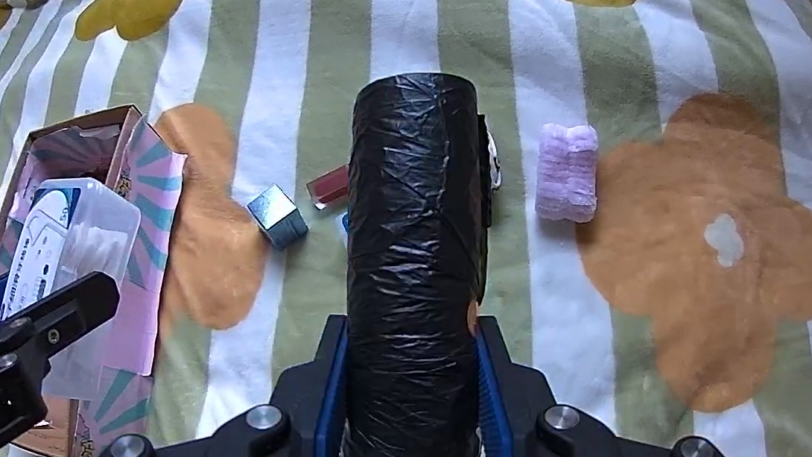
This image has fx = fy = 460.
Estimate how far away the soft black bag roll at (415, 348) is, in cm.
11.0
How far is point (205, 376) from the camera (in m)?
0.37
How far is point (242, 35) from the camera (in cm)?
47.9
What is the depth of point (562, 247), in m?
0.37
